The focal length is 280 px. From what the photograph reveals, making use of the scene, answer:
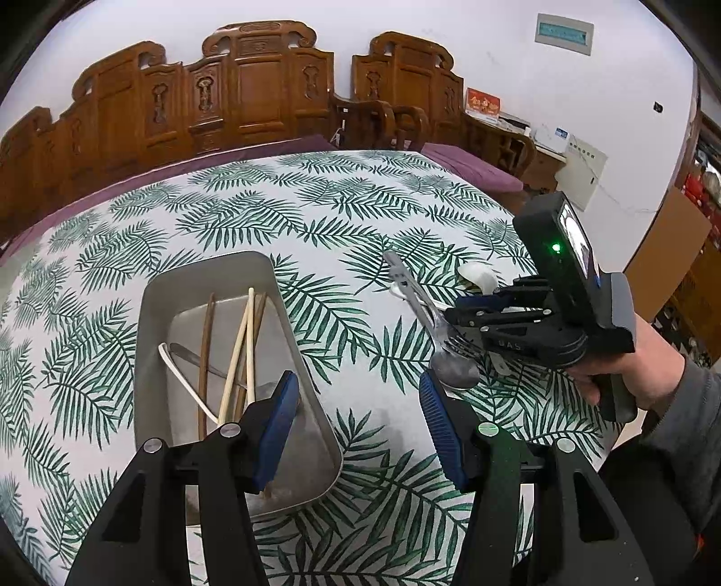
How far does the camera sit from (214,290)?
0.25 metres

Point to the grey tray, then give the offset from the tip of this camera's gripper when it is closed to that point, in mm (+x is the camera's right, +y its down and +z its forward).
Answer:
[150,325], offset (-178, -19, 56)

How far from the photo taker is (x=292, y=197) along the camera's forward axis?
1.404ft

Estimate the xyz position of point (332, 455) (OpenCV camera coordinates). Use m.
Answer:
(-0.019, 0.105, 0.175)

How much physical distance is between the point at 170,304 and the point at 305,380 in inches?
6.13

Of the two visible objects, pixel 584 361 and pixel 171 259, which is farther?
pixel 171 259

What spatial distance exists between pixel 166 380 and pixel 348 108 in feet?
3.58

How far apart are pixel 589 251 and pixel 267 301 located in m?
0.28

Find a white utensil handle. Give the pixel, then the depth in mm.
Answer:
(180, 378), 179 mm

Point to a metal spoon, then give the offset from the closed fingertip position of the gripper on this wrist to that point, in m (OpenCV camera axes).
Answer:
[189, 355], offset (-0.152, 0.009, 0.080)

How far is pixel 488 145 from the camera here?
1.21 meters

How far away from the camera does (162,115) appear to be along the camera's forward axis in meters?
0.75

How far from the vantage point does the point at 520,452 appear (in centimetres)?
6.7

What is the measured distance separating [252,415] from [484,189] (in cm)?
113.8

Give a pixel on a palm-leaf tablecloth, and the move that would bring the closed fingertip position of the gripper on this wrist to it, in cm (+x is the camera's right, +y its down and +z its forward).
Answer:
(315, 216), offset (-6.5, -16.6, 25.7)

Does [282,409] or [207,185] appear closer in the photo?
[282,409]

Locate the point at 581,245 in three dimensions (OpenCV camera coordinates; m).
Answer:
(0.150, -0.041, 0.140)

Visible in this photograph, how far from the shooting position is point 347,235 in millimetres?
362

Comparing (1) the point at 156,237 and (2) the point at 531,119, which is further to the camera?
(2) the point at 531,119

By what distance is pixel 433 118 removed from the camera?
1.26 m

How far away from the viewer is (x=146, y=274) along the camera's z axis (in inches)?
10.81
